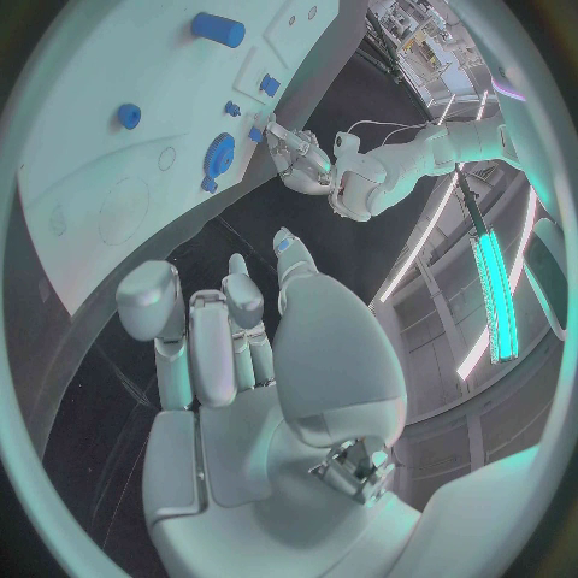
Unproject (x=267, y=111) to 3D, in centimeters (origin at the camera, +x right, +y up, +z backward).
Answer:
(-3.0, 28.7, -25.2)

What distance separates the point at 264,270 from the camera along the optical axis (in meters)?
1.017

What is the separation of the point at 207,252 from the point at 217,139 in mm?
675

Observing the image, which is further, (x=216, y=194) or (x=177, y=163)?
(x=216, y=194)

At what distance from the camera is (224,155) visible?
0.202 metres

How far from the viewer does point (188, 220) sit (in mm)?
259

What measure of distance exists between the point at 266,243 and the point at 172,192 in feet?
2.995

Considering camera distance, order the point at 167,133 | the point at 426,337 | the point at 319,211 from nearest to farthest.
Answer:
the point at 167,133, the point at 319,211, the point at 426,337

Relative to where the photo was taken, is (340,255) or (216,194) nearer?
(216,194)

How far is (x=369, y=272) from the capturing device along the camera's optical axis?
1186mm

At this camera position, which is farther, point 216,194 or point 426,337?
point 426,337

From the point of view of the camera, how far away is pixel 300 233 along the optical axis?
105.8 centimetres

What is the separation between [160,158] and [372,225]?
125.4 cm

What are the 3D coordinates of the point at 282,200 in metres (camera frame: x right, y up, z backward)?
(-0.004, 0.455, -0.984)

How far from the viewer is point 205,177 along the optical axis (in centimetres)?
22.0

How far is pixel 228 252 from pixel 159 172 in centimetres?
77.5

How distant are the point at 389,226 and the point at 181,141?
4.396 feet

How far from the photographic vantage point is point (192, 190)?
21.2cm

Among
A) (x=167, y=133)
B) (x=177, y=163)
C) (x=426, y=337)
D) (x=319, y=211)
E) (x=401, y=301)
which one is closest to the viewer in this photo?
(x=167, y=133)

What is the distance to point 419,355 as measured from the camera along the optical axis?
1998 millimetres

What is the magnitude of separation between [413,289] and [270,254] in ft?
9.447

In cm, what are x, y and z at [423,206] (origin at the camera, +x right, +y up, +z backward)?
(117.6, 55.4, -99.2)

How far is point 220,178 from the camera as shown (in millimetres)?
277
